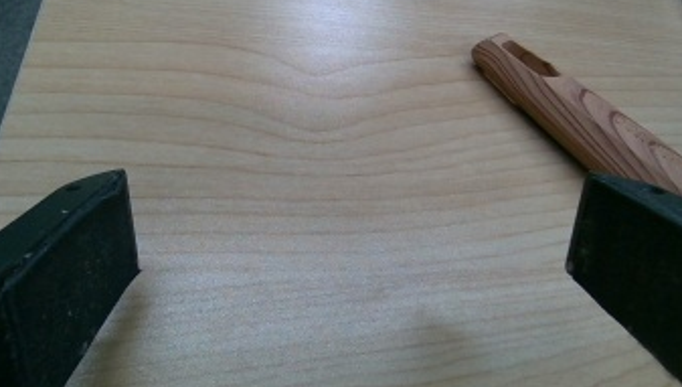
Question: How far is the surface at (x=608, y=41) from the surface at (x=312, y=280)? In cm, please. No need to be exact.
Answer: 18

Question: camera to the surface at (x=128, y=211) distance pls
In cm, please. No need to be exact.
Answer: 8

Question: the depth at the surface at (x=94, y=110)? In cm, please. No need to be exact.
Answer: 12

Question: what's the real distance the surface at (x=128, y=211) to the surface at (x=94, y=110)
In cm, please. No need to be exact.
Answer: 6

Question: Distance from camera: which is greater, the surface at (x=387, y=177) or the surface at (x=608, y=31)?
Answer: surface at (x=608, y=31)

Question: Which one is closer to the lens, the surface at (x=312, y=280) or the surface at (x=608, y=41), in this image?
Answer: surface at (x=312, y=280)

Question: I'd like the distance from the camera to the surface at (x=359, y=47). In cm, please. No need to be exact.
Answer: 16

